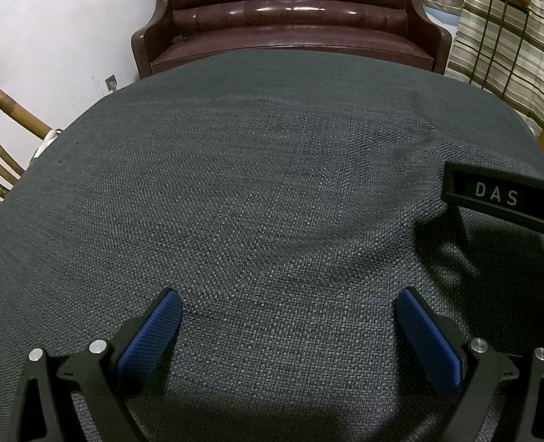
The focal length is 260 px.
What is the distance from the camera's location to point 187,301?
0.11m

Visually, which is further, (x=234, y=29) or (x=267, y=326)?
(x=234, y=29)

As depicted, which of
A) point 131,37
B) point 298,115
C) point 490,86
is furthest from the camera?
point 490,86

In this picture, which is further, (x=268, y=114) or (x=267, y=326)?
(x=268, y=114)

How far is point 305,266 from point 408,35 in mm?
1959

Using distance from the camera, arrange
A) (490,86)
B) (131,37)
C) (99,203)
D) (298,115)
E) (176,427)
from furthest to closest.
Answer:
(490,86)
(131,37)
(298,115)
(99,203)
(176,427)

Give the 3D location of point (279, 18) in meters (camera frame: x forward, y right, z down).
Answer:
(1.322, 0.024, -1.307)

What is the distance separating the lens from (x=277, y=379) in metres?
0.09

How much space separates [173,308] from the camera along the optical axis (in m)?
0.10

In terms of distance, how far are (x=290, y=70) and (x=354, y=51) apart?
1192 mm

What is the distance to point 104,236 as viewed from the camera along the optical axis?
0.461 ft

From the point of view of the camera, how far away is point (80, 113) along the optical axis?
1.08 meters

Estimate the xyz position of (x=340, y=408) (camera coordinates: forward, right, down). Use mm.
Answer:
(81, 25, 75)

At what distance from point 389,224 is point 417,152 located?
7.5 cm

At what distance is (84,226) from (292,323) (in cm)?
14.9

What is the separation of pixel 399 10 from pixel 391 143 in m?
1.97

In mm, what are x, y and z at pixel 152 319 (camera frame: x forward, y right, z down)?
(85, -45, 36)

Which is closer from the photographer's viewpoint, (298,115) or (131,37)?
(298,115)

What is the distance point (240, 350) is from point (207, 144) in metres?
0.14

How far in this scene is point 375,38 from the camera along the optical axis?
1.22m

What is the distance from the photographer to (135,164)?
18.1 centimetres

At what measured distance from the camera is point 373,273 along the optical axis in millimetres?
116

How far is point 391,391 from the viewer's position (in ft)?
0.27
